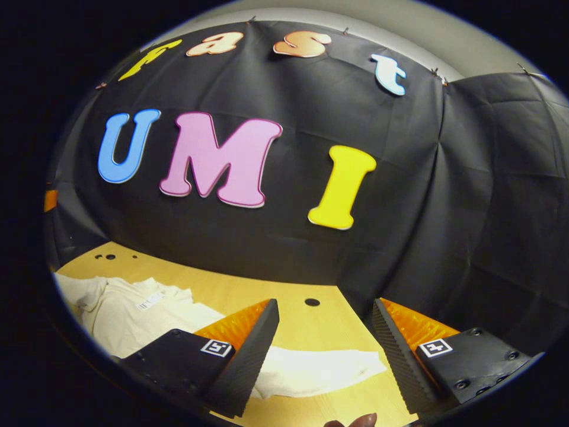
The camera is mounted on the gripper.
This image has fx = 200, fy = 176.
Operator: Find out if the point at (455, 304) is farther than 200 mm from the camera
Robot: yes
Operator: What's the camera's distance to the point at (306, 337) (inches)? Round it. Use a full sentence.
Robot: The point at (306, 337) appears at a camera distance of 16 in.
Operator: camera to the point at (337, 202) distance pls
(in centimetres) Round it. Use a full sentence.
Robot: In camera coordinates, the point at (337, 202) has a depth of 64 cm.
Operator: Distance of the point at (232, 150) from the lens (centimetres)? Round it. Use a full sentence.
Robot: The range from the camera to the point at (232, 150) is 57 cm.
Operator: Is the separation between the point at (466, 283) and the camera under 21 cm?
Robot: no
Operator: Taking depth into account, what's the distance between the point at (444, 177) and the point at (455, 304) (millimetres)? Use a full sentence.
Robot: Between the point at (444, 177) and the point at (455, 304), the distance is 612 mm.
